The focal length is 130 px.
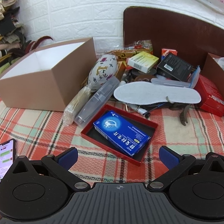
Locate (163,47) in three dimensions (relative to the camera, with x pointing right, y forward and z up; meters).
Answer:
(0.198, 0.427, 0.252)

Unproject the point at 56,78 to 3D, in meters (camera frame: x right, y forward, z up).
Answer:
(-0.117, 0.245, 0.071)

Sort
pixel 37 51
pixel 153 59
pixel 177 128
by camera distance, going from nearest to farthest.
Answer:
pixel 177 128 → pixel 153 59 → pixel 37 51

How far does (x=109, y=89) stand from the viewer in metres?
0.31

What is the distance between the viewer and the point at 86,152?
24.5cm

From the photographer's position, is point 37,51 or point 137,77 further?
point 37,51

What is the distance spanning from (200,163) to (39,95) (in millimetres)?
331

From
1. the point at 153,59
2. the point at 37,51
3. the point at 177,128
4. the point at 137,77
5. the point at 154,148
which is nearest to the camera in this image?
the point at 154,148

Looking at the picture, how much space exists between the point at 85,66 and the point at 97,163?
0.946 feet

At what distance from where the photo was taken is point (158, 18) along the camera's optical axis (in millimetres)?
351

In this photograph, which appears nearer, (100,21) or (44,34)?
(100,21)

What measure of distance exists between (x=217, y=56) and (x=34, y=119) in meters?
0.69

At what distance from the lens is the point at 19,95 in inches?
11.80

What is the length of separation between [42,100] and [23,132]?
10.3cm

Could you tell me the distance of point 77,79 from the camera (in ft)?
1.12

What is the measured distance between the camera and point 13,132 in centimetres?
28.5

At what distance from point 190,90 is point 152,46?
0.24 meters

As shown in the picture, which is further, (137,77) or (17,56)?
(17,56)

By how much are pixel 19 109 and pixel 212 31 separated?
30.06 inches

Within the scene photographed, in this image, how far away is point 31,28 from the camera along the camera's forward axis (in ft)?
1.44

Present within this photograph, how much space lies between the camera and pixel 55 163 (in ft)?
0.27

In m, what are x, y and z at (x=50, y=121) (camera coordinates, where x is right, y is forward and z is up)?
(-0.158, 0.305, -0.022)

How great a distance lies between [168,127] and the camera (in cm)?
27.8
